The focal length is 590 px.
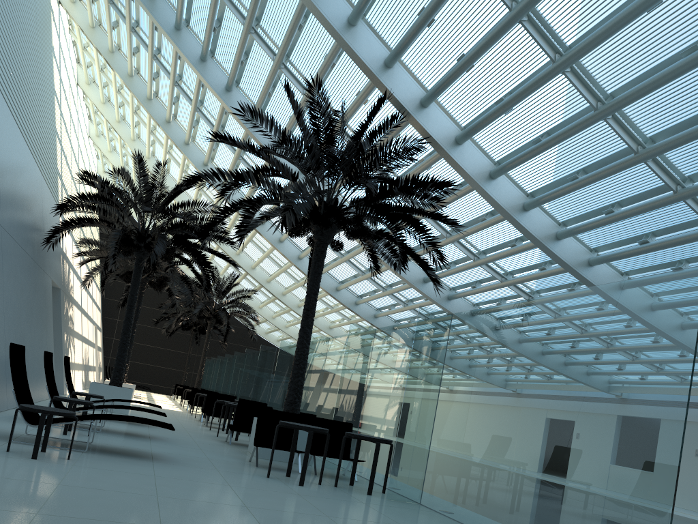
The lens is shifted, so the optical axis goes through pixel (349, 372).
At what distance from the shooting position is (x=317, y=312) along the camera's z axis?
29555mm

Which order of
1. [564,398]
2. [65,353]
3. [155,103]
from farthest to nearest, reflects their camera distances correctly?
[155,103] → [65,353] → [564,398]

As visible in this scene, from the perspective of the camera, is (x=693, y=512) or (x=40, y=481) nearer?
(x=40, y=481)

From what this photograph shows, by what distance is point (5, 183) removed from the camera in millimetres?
11007

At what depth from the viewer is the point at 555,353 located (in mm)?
5998

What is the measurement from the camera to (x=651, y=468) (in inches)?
183

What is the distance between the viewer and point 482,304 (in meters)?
18.4

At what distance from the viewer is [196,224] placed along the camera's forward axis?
15.3 metres

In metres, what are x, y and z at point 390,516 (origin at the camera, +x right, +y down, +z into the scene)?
(0.46, 1.60, 6.59)

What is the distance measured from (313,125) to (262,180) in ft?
4.34

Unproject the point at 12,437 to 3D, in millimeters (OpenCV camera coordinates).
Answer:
(-3946, 762, 6971)

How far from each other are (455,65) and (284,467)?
724 centimetres

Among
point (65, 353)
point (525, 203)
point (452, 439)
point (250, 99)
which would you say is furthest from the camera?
point (65, 353)

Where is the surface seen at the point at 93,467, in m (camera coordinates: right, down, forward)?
(-2.72, 1.00, 6.32)

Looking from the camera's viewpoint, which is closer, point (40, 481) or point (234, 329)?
point (40, 481)

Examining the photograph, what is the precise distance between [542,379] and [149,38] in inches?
663

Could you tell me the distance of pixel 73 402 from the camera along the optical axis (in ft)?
28.4

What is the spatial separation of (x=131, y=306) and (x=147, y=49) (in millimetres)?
8810

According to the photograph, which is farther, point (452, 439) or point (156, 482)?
point (452, 439)

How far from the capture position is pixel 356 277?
2211cm

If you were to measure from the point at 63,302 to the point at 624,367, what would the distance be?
18137 mm

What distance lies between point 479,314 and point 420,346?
37.2 inches

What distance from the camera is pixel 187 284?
20969 millimetres
